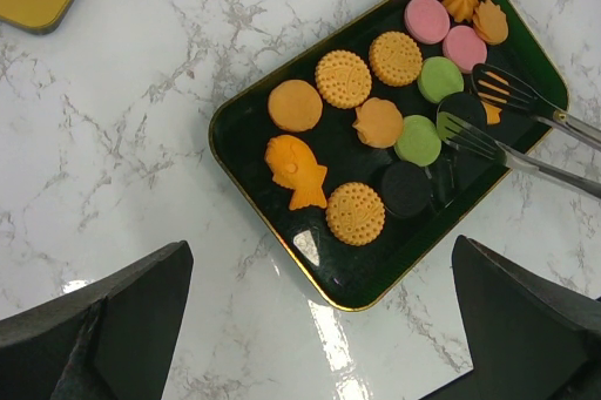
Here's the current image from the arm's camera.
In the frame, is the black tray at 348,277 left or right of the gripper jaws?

right

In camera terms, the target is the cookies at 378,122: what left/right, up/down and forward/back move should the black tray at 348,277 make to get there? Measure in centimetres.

right 2.5 cm, up 12.2 cm, forward 1.1 cm

